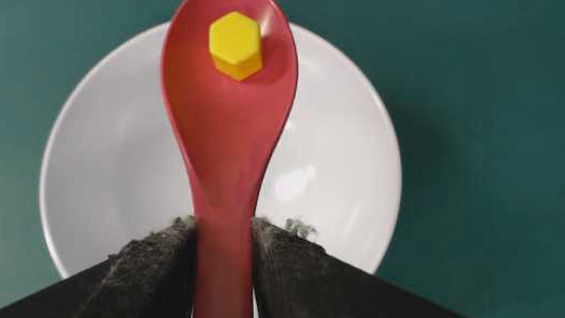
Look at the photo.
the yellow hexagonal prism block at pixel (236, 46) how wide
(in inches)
0.5 in
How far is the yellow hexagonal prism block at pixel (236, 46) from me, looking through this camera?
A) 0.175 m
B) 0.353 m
A
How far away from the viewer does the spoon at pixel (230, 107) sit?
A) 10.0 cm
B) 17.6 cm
B
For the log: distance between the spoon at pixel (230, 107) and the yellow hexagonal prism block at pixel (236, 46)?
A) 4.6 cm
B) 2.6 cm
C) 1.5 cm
C
